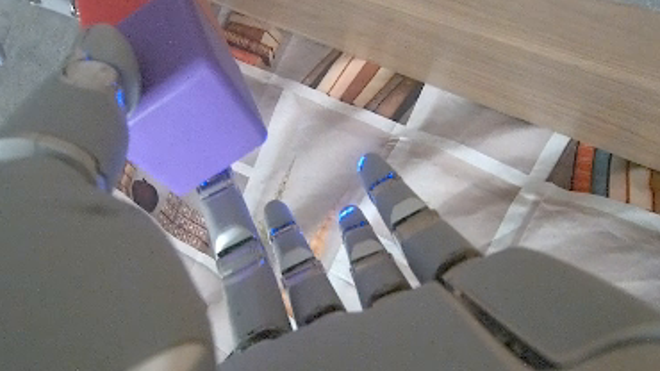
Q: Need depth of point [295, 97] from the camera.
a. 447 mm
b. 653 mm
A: b.
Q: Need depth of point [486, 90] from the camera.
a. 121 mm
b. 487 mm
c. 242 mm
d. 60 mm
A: b.
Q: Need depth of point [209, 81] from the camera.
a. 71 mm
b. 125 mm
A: b.
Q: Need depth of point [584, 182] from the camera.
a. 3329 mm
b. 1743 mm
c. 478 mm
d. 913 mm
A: c.
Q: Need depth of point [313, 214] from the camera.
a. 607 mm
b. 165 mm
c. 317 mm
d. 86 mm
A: a.
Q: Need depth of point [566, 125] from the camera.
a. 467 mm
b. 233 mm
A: a.
